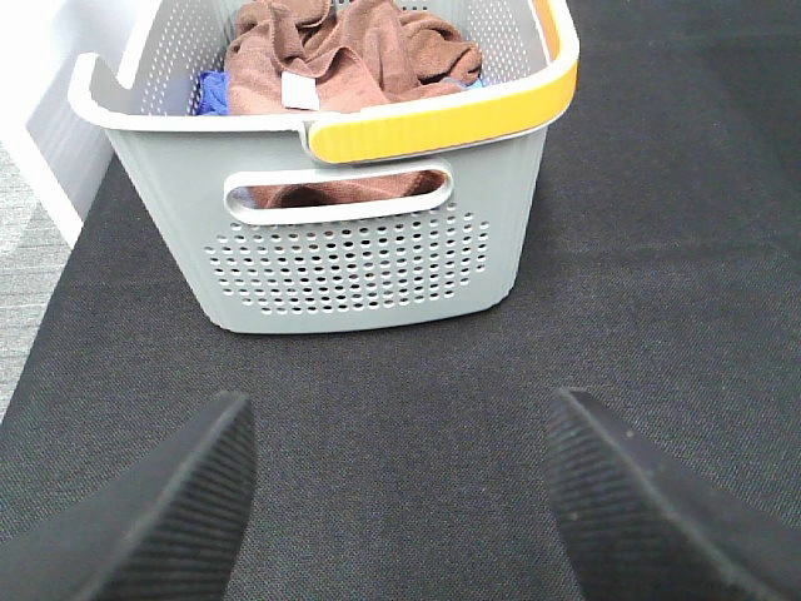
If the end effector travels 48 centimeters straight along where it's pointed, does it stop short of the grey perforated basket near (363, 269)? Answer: No
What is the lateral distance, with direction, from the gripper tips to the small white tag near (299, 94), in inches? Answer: left by 2.7
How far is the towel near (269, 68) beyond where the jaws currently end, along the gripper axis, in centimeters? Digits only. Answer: 40.6
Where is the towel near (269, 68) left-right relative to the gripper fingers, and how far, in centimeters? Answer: left by 9.4
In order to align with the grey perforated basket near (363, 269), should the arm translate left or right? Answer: left
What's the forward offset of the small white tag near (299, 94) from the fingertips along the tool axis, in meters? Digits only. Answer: 0.384
